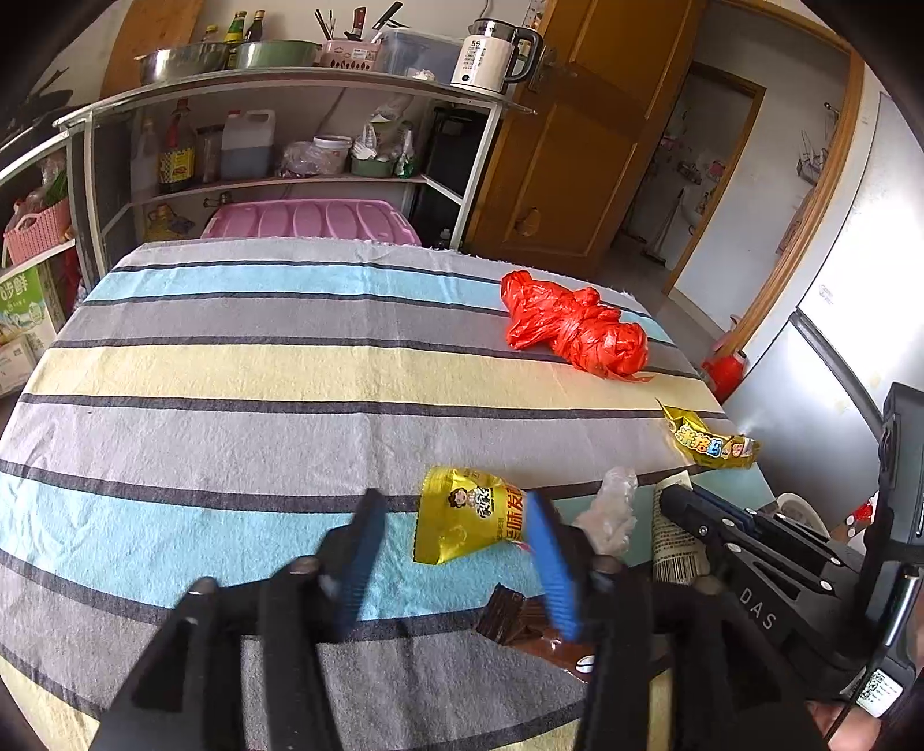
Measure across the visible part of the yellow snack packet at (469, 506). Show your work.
True size: about 3.2 cm
Edges: (467, 554), (472, 468)
Size in pixels = sqrt((472 - 467)^2 + (554 - 468)^2) = 86 px
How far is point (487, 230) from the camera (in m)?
1.109
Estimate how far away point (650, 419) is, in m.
0.230
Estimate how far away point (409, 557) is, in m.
0.127
